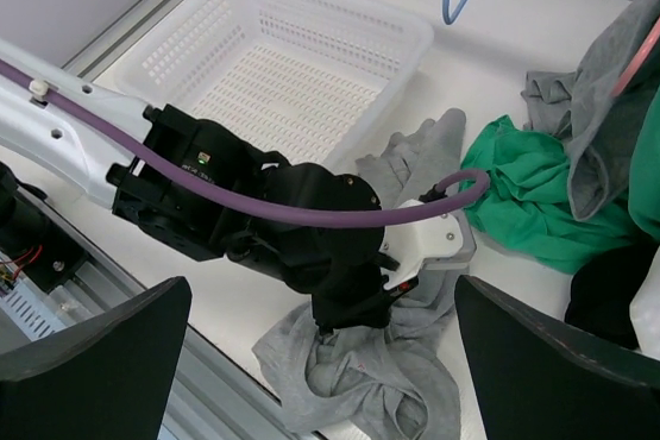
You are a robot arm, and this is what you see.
Along the gripper's forward direction, how far do the fingertips have left to the black garment located at (604,287) (centimetres)? A rough figure will do.
Answer:
14cm
tool tip to the grey garment located at (379,379), distance please
(Unit: centimetres) A rough figure will do.
Answer:
31cm
In which direction and by how much should the end effector translate sideways to align with the black garment located at (604,287) (centimetres)? A rough figure will do.
Answer:
right by 25cm
